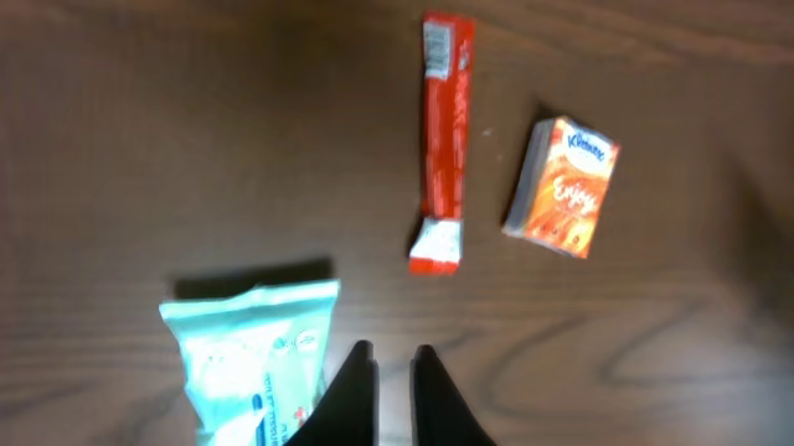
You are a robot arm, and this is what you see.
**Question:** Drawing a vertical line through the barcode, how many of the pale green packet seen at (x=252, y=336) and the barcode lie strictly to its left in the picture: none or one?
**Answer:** one

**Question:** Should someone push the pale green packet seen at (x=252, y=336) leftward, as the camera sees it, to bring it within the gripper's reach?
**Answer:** no

